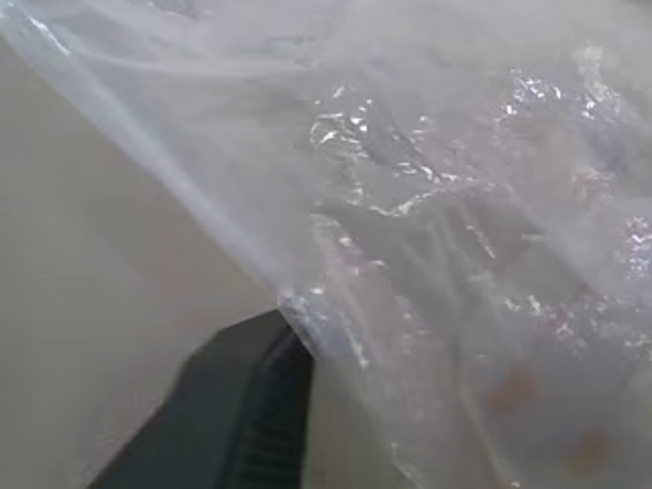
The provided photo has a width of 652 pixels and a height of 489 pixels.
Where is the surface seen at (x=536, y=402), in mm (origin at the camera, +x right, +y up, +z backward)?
(27, -20, -99)

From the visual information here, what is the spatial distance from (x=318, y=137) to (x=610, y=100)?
1.87 inches

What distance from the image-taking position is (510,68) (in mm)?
125

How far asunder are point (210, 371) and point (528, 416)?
0.135 ft

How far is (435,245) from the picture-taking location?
106 mm

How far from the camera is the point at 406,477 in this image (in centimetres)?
9.6

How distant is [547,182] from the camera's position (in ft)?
0.372

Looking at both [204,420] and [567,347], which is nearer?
[204,420]

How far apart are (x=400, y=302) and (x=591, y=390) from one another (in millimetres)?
27

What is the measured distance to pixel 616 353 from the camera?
0.332ft

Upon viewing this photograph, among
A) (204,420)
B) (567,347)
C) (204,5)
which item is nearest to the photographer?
(204,420)

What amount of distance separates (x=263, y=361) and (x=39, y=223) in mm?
55

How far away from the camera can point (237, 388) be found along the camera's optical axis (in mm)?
76

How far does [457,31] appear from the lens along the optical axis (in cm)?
12.9

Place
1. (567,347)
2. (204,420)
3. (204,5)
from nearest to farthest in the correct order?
(204,420) → (567,347) → (204,5)

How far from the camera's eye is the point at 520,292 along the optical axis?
0.105 metres

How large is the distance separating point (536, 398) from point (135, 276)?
0.182 ft

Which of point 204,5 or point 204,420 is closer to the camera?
point 204,420

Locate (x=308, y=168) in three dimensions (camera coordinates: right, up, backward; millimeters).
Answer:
(-2, 10, -111)

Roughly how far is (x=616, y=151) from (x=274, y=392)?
0.070m

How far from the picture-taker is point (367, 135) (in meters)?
0.115

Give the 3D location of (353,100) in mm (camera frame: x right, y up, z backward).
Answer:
(4, 21, -118)
